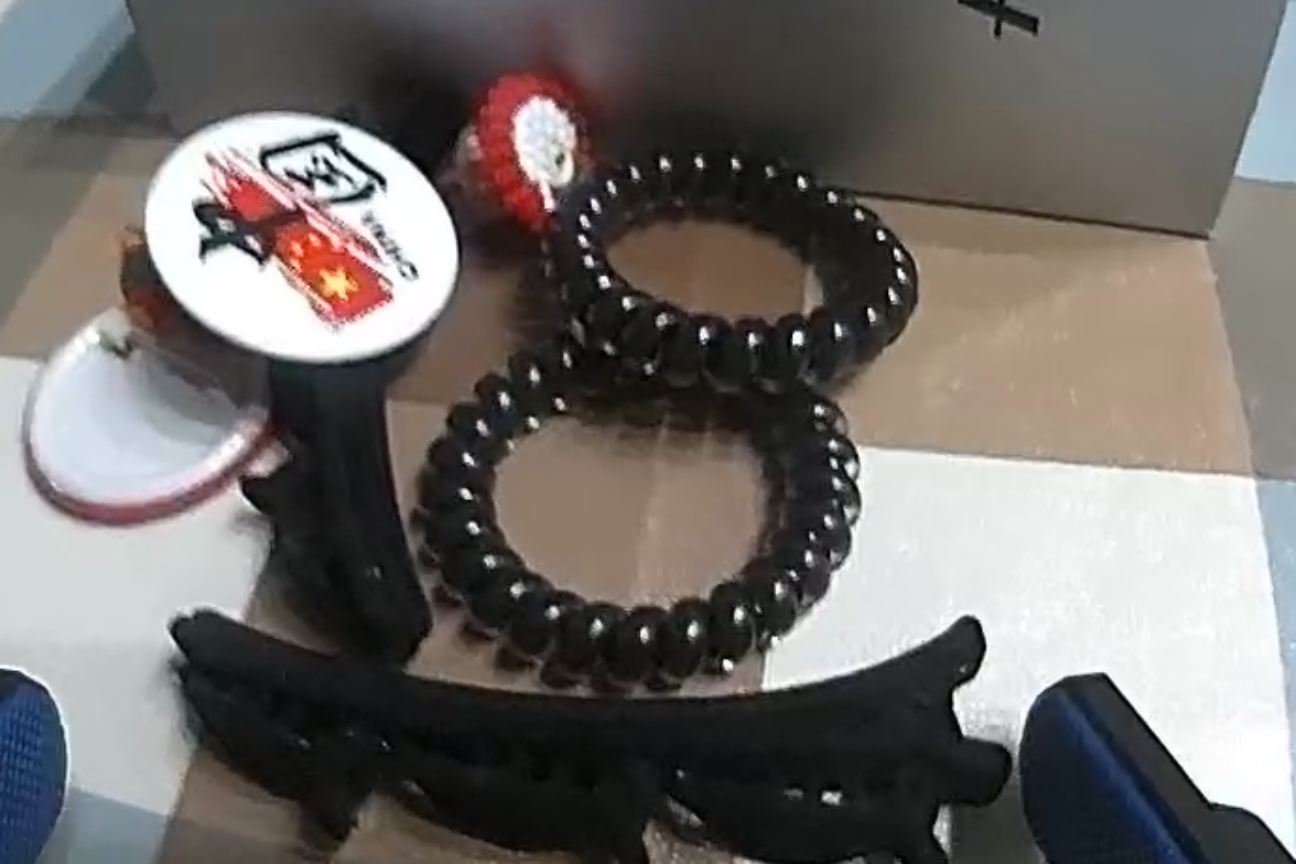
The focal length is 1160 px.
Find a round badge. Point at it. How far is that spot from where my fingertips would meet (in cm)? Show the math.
Where the fingertips would meet: pixel (561, 666), depth ≈ 12.9 cm
Round badge: pixel (297, 233), depth ≈ 14.9 cm
Ahead = object depth − fingertip depth = 14.9 − 12.9 = 2.0 cm
Right of the fingertips ≈ -3.4 cm
Down from the fingertips ≈ -5.1 cm
Total distance = √(ahead² + right² + down²) = √(2.0² + (-3.4)² + (-5.1)²) = 6.4 cm
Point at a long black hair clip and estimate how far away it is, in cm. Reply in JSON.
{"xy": [851, 767], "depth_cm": 11.0}
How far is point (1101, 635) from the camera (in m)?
0.123
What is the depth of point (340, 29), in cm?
17.7
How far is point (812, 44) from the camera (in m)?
0.156
